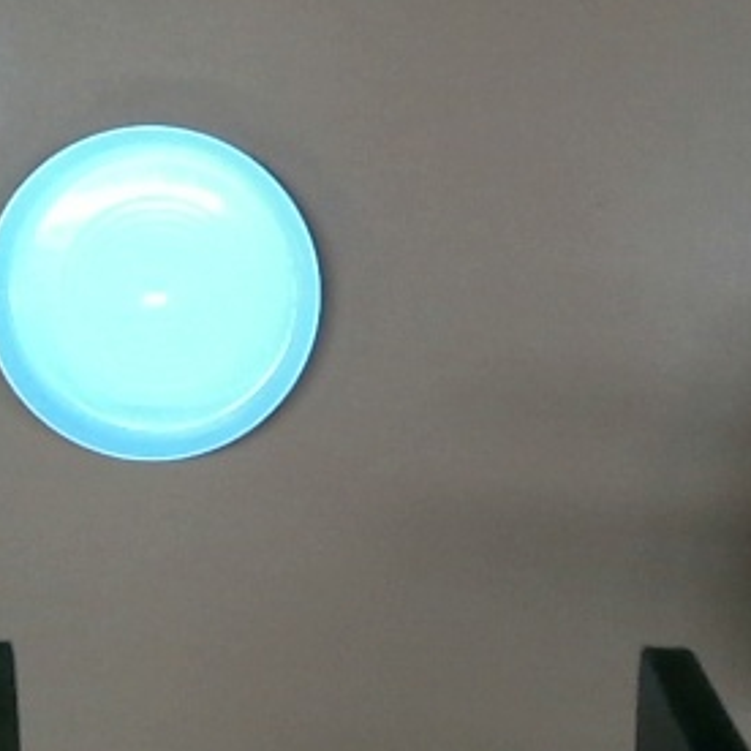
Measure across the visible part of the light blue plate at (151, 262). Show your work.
Actual size ≈ 18.4 cm
Opposite edges: (152, 126), (152, 458)
Size in the image = 458 − 126 = 332 px
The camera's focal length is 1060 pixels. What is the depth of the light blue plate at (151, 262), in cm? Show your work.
Distance = focal length × actual size ÷ size in the image = 1060 × 18.4 ÷ 332 = 58.7 cm
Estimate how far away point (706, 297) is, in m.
0.62
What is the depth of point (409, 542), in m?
0.61
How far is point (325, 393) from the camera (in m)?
0.61
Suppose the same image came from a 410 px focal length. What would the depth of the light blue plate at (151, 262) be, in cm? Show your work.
Distance = focal length × actual size ÷ size in the image = 410 × 18.4 ÷ 332 = 22.7 cm
